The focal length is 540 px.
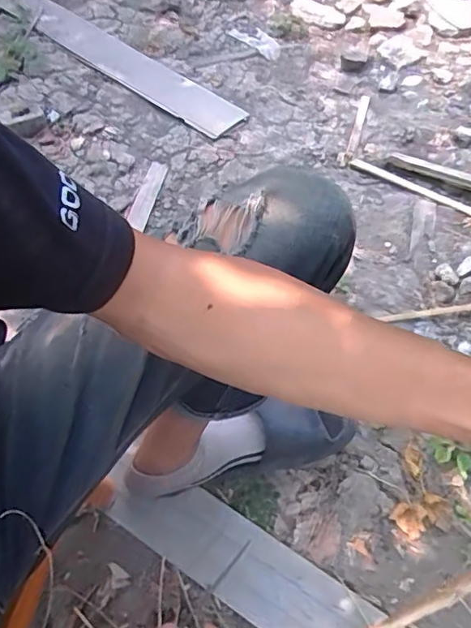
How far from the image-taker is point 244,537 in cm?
77.6

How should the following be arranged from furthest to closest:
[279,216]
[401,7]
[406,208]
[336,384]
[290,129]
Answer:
[401,7]
[290,129]
[406,208]
[279,216]
[336,384]

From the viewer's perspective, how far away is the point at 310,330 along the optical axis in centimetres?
32.2

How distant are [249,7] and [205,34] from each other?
0.143 m

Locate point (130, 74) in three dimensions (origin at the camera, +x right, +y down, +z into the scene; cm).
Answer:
(-25.4, -57.7, 127.4)

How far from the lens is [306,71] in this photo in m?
1.322

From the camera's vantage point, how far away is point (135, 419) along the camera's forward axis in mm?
484

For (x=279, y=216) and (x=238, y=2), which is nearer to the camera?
(x=279, y=216)

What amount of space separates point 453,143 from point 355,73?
0.313 meters

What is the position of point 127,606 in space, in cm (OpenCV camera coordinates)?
(-14.7, 39.7, 73.3)

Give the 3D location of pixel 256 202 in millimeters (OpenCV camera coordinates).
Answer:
(18, -95, 456)

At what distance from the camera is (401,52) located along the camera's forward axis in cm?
130.7

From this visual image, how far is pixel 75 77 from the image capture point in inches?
50.36

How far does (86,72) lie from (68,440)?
108.8 cm

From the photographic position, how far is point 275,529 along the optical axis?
784 mm

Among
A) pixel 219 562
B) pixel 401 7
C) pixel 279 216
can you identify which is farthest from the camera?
pixel 401 7

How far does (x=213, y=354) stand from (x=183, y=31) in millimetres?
1299

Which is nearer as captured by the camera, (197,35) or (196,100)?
(196,100)

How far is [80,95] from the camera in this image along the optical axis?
1248mm

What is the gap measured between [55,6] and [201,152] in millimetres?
643

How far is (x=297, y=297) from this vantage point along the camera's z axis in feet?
1.095

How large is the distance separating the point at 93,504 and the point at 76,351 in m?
0.397

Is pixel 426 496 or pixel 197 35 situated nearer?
pixel 426 496
